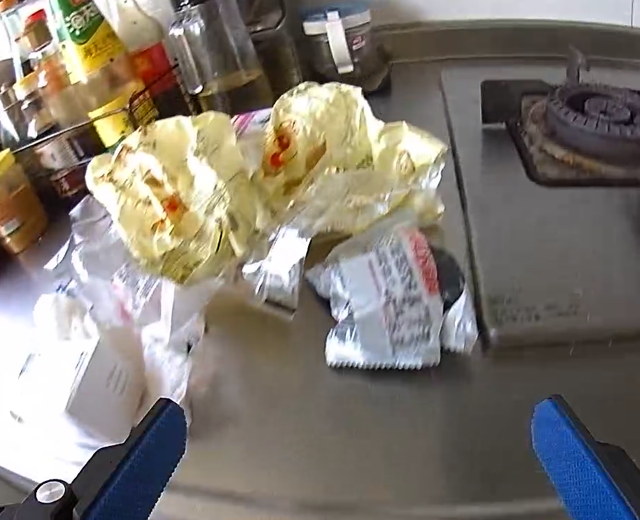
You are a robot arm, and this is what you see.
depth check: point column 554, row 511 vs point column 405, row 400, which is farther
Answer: Point column 405, row 400 lies farther out.
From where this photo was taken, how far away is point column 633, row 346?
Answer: 17.8 centimeters from the camera.
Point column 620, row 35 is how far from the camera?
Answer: It's 44.2 centimeters away.
